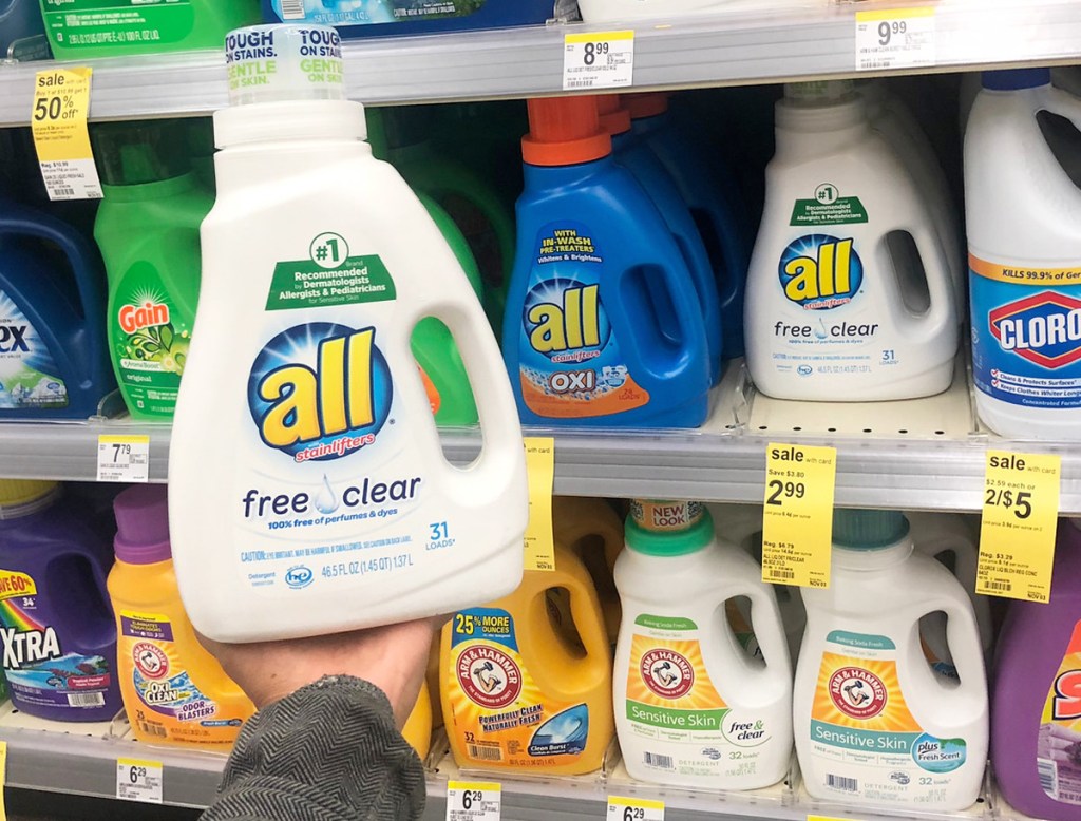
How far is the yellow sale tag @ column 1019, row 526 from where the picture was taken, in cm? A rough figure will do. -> Somewhere near 128 centimeters.
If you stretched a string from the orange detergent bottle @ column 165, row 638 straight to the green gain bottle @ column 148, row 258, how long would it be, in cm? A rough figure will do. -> Best guess: 35 centimeters.
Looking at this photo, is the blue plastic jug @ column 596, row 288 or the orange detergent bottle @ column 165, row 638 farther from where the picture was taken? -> It would be the orange detergent bottle.
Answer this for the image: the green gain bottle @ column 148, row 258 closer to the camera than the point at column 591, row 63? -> no
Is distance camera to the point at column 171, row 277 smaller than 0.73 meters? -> no
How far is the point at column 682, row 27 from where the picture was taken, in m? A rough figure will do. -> Looks like 1.21 meters.
